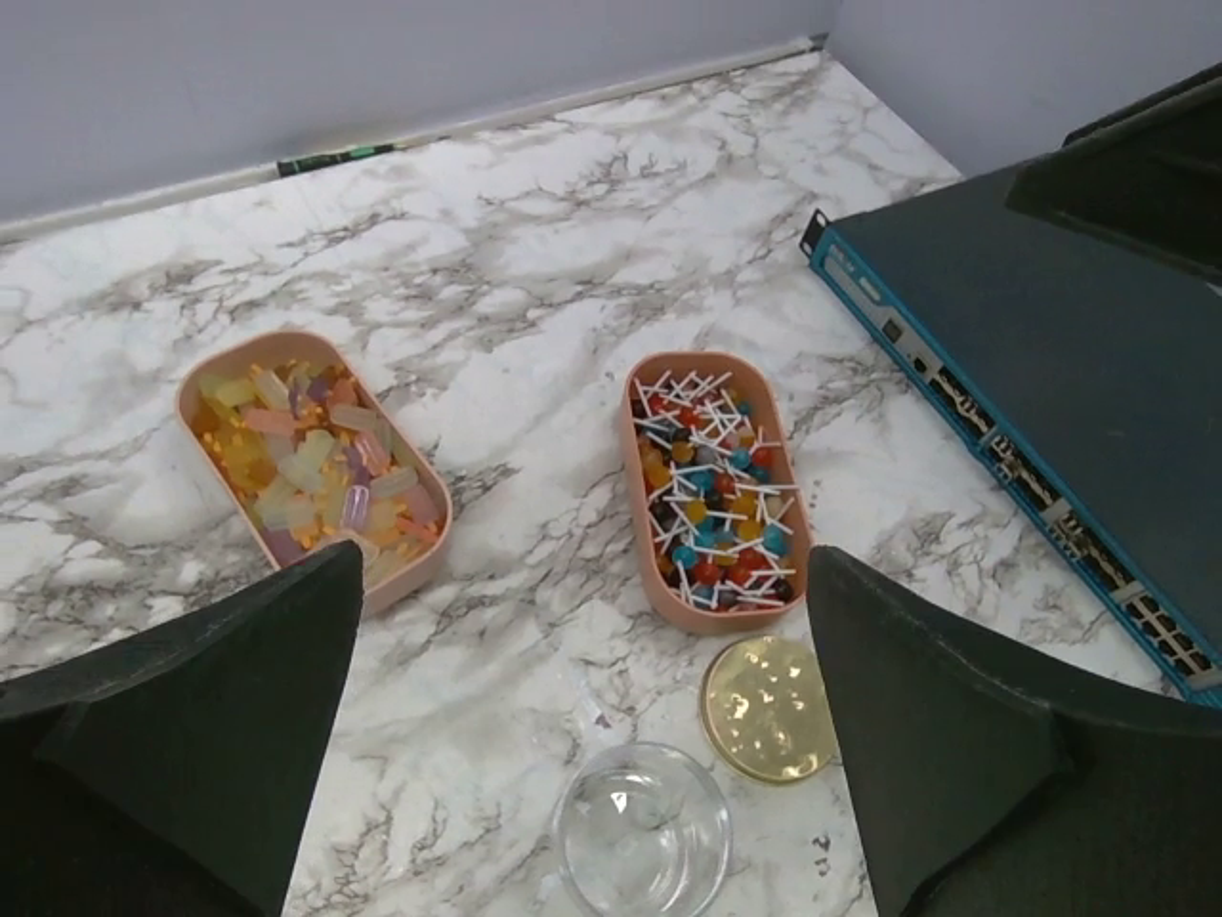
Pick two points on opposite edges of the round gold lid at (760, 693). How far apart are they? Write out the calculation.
Physical size ≈ 8.2 cm
Opposite edges: (746, 638), (783, 782)
Size in pixels = √((783 - 746)² + (782 - 638)²) = 149 px
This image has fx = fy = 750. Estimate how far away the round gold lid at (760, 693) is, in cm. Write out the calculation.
Distance from the camera = focal length · physical size / size in pixels = 750 · 8.2 / 149 = 41.3 cm
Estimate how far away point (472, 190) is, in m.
0.629
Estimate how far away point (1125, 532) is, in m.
0.493
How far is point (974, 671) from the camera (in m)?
0.085
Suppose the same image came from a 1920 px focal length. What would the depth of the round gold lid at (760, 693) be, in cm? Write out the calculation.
Distance from the camera = focal length · physical size / size in pixels = 1920 · 8.2 / 149 = 105.7 cm
